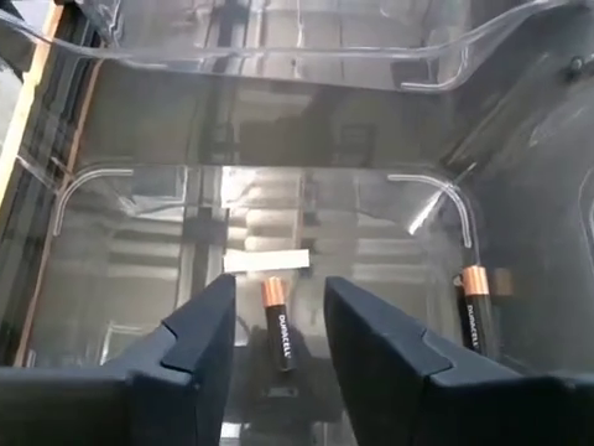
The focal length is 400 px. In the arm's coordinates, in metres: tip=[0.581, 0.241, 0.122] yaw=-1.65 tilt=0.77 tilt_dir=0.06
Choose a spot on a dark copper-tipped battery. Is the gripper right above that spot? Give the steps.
Dark copper-tipped battery: at (277, 330)
Going straight down, the gripper lands at: (293, 346)
Error right in the picture ≈ -0.008 m
Error up in the picture ≈ 0.008 m
Picture right, in the arm's axes = (cos(yaw), sin(yaw)) = (cos(-1.65), sin(-1.65)) = (-0.079, -0.997)
Picture up, in the arm's axes = (-sin(yaw), cos(yaw)) = (0.997, -0.079)
Move = error right × picture right + error up × picture up = -0.008 × (-0.079, -0.997) + 0.008 × (0.997, -0.079) = (0.009, 0.007) m
New position = tip + move = (0.581, 0.241) + (0.009, 0.007) = (0.590, 0.248) m
Length of the move = √(0.009² + 0.007²) = 0.011 m
Lined up (within 0.02 m)? 0.011 < 0.02, so yes
